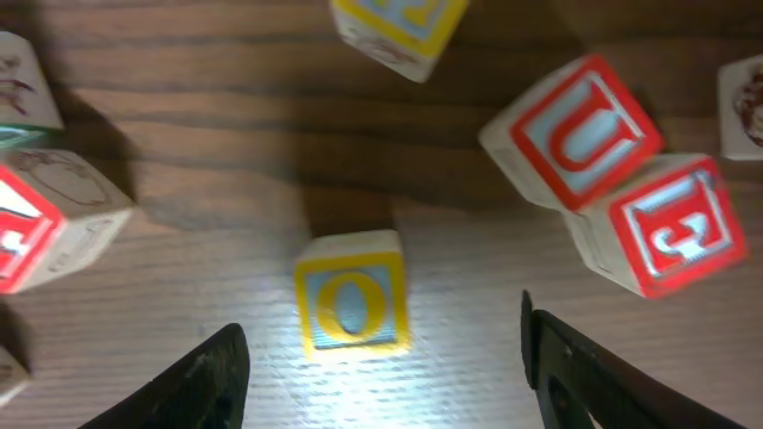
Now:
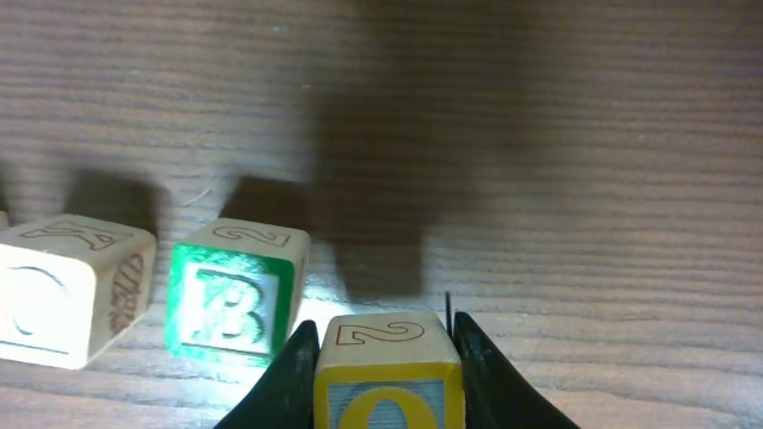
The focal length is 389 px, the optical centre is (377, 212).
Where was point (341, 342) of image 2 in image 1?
moved
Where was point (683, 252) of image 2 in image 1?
out of view
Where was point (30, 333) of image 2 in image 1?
out of view
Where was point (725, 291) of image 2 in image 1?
out of view
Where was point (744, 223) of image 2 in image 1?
out of view
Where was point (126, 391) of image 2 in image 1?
out of view
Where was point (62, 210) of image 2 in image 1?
out of view
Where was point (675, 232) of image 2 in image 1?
out of view
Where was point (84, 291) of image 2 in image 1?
out of view
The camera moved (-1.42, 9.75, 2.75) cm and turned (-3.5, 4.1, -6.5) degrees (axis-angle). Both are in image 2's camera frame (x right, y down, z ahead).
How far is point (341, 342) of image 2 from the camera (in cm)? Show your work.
Match in image 1: it moved, so can't triangulate
Estimated depth ≈ 8.5 cm
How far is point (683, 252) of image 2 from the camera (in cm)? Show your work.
Match in image 1: out of view, so can't triangulate
Estimated depth ≈ 13.2 cm
